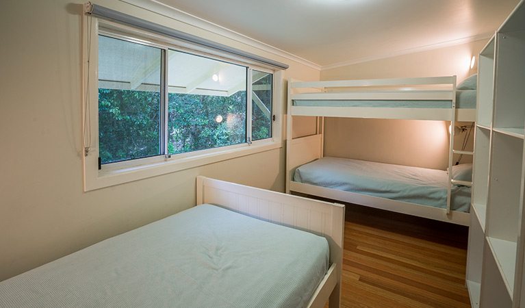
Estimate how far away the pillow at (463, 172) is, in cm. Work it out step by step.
Opposite edges: (452, 172), (472, 172)
True size ≈ 19.4 cm
Size in the image = 472 - 452 = 20 px
Focal length ≈ 290 px
Distance from the camera = focal length * true size / size in the image = 290 * 19.4 / 20 = 281.3 cm
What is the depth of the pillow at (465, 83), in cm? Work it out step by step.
Opposite edges: (456, 87), (476, 87)
True size ≈ 18.0 cm
Size in the image = 476 - 456 = 20 px
Distance from the camera = focal length * true size / size in the image = 290 * 18.0 / 20 = 261.0 cm
